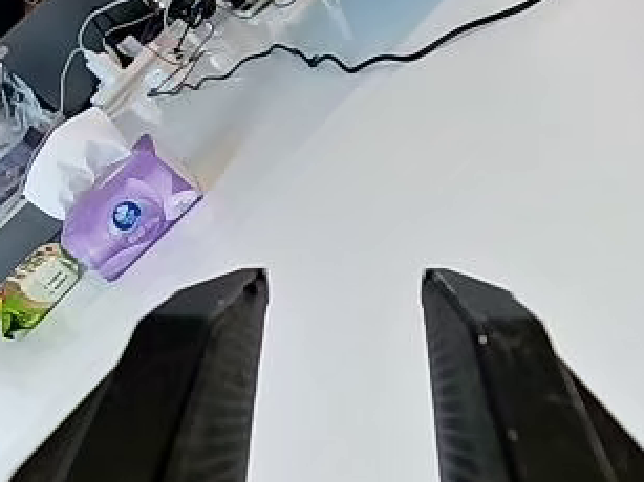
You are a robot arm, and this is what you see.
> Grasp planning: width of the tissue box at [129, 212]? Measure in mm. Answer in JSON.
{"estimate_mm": 67}
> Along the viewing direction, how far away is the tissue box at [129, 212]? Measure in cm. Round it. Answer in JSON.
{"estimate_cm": 56}
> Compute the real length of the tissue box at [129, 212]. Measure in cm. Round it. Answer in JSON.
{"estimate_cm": 11}
